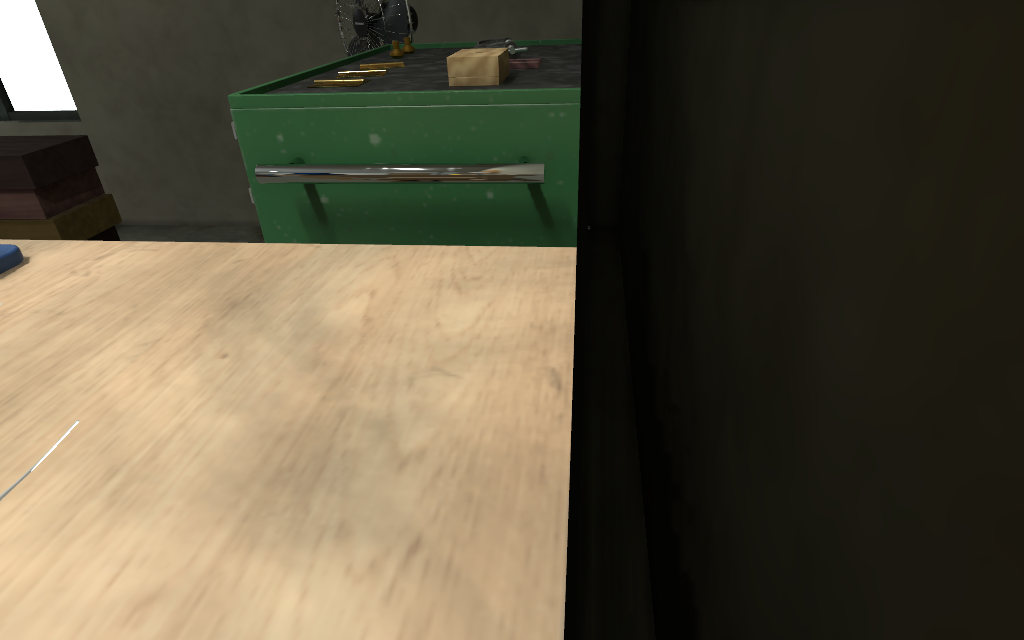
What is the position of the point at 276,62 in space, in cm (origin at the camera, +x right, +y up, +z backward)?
(-108.4, 118.6, -270.4)

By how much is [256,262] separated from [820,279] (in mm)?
440

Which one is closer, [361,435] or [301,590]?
[301,590]

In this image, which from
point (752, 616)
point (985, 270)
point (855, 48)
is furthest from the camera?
point (752, 616)

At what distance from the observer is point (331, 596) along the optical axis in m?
0.23

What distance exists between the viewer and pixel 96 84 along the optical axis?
112.56 inches

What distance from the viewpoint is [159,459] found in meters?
0.30

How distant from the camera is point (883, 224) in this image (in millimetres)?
300

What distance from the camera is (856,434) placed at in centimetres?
32.2

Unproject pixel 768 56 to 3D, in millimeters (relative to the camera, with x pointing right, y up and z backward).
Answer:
(220, 226, -504)

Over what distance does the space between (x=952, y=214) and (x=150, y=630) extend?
0.35 meters

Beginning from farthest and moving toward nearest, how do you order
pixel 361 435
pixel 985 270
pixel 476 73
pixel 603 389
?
1. pixel 603 389
2. pixel 476 73
3. pixel 361 435
4. pixel 985 270

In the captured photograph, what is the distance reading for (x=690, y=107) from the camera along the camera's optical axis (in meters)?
0.89

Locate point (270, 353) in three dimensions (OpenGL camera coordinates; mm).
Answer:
(-156, -22, -379)

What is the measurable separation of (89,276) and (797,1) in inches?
23.83

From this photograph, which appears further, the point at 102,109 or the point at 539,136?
the point at 102,109

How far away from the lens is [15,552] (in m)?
0.25

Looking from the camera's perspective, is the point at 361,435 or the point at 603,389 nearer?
the point at 361,435

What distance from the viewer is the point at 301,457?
0.29m

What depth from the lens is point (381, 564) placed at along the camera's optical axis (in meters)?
0.24

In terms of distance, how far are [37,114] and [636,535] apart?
3577mm

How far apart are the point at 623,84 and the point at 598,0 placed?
0.35 metres

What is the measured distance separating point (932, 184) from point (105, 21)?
136.11 inches
